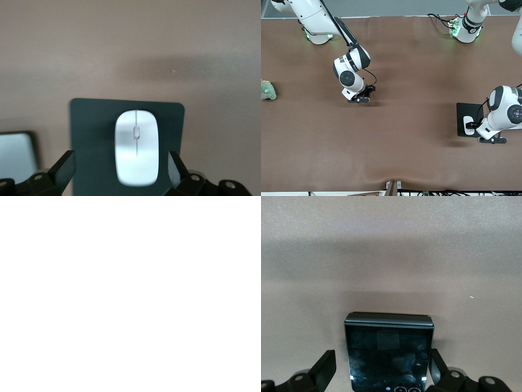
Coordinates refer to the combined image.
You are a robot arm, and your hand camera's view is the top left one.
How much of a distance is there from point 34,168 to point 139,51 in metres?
0.228

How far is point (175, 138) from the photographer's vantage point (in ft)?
0.756

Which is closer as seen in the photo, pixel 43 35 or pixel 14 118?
pixel 43 35

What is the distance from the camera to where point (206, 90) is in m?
0.217

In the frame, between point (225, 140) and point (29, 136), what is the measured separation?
285 millimetres

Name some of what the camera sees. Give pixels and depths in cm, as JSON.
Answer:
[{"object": "silver laptop", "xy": [16, 156], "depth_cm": 22.9}, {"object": "white mouse", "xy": [135, 153], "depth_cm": 21.2}]

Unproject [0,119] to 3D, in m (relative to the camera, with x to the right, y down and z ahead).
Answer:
(-0.194, 0.029, 0.231)

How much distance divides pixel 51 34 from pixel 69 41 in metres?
0.025

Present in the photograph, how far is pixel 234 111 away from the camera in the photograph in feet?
0.727

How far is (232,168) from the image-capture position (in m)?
0.237

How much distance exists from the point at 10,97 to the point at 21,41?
81mm

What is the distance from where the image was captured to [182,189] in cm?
9.4

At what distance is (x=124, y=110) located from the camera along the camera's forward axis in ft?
0.739

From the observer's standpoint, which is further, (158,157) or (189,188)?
(158,157)

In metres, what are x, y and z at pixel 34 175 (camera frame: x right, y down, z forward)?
(-0.069, 0.054, 0.111)

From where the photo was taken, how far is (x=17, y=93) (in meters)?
0.224

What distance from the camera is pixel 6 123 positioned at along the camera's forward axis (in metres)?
0.232

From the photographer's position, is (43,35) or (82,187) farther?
(82,187)
